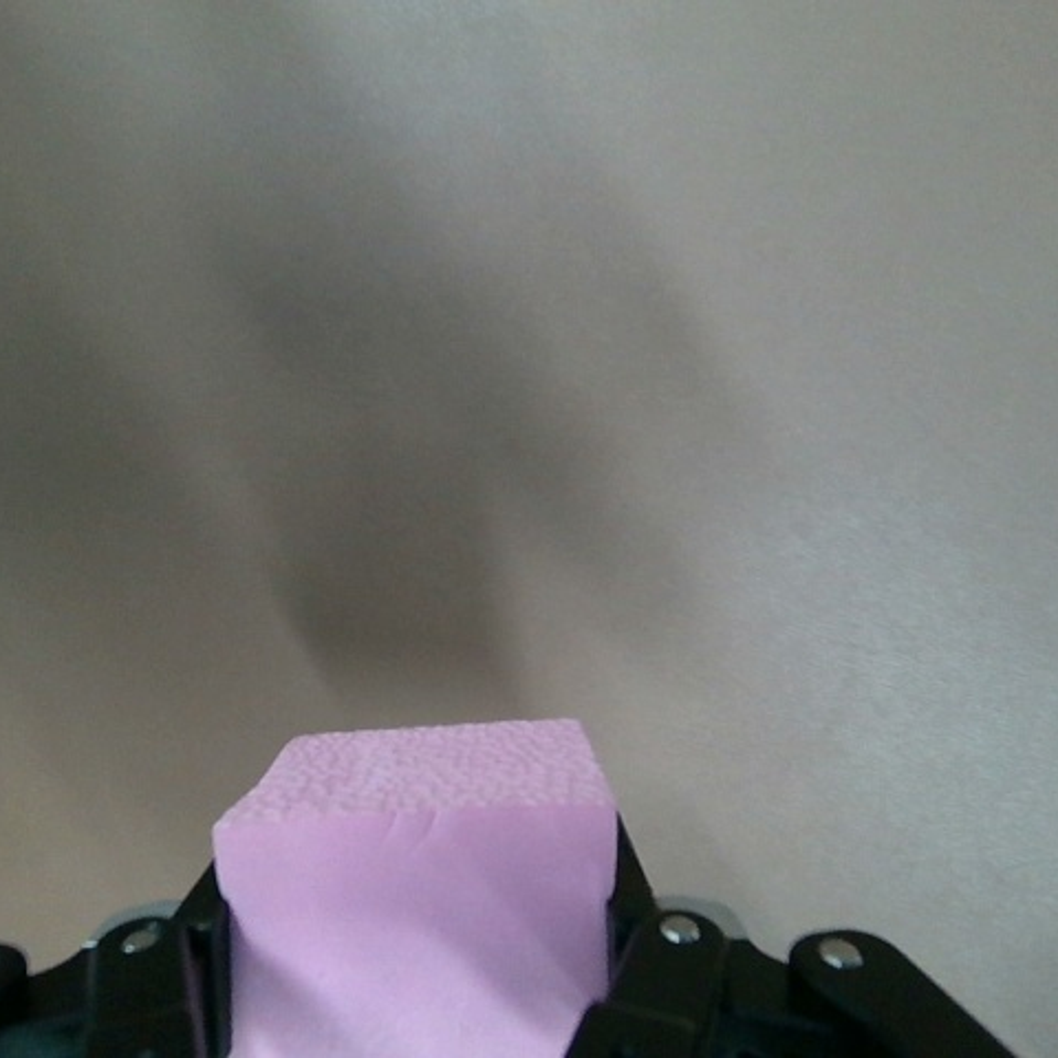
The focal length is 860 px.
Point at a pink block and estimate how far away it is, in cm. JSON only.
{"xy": [419, 871], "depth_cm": 11.9}
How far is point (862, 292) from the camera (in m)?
0.245
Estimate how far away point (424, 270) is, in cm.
27.2
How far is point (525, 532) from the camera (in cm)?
27.3
